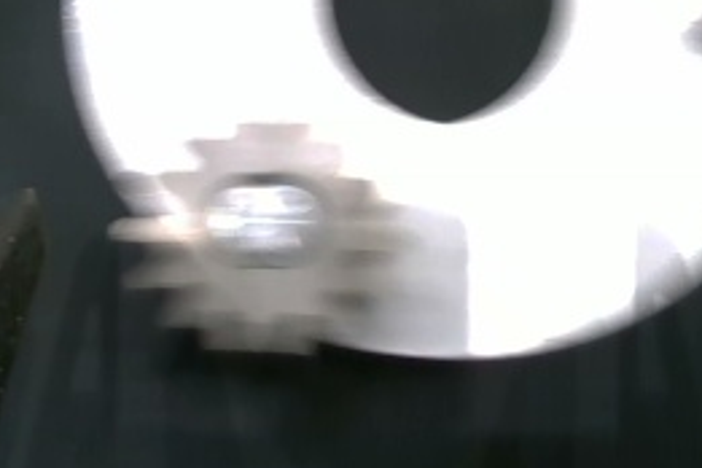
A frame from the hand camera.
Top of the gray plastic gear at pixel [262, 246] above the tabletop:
3 cm
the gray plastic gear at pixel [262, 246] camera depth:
14 cm
